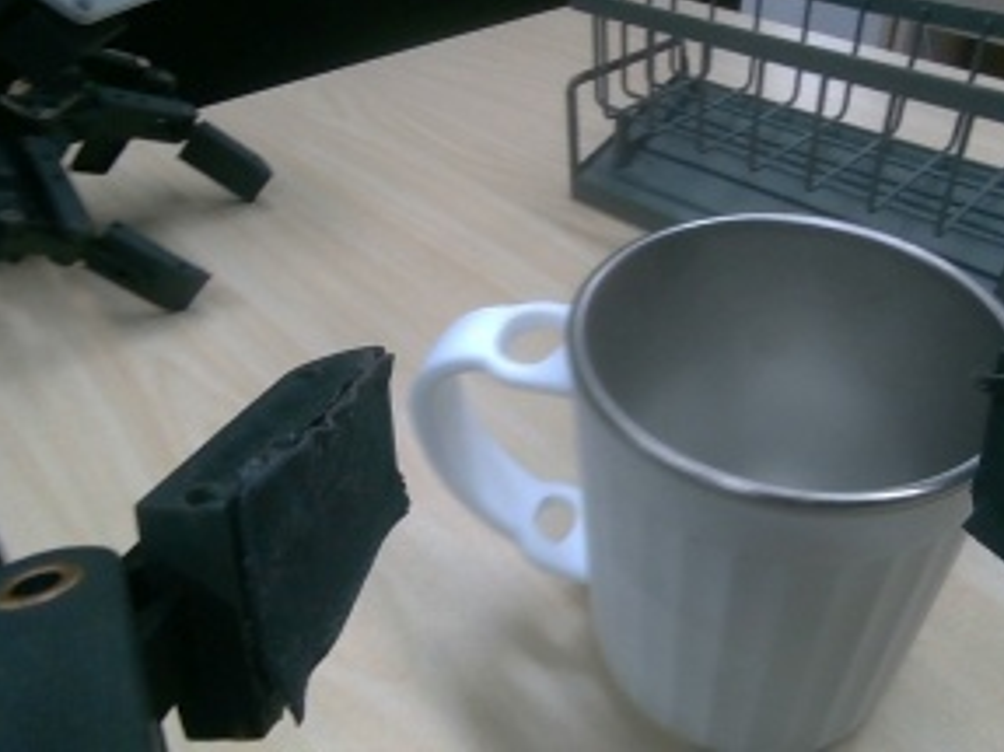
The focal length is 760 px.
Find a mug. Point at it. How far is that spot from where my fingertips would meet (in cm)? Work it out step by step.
Where the fingertips would meet: at (677, 390), depth ≈ 11.2 cm
Mug: at (771, 358), depth ≈ 19.6 cm
Forward = object depth − fingertip depth = 19.6 − 11.2 = 8.4 cm
Right of the fingertips ≈ 3.1 cm
Down from the fingertips ≈ -0.2 cm
Total distance = √(forward² + right² + down²) = √(8.4² + 3.1² + (-0.2)²) = 9.0 cm
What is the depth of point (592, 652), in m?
0.20
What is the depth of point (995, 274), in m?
0.29
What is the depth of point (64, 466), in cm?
25.0
